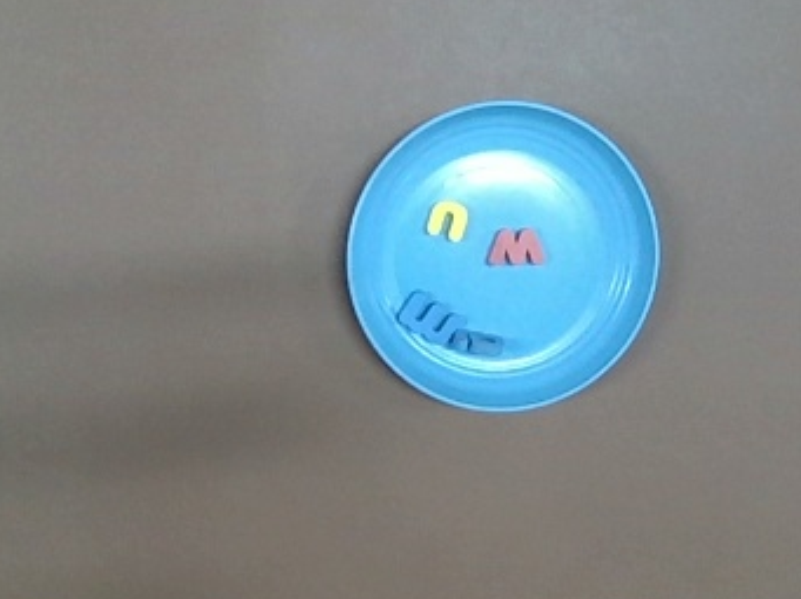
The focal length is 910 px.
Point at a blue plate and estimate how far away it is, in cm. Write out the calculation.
Pixel: (503, 231)
Edges: (348, 256), (658, 256)
Size in the image = 658 - 348 = 310 px
Actual size ~ 19.6 cm
Distance = focal length * actual size / size in the image = 910 * 19.6 / 310 = 57.5 cm
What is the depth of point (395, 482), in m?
0.621
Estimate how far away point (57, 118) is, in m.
0.575
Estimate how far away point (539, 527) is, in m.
0.629
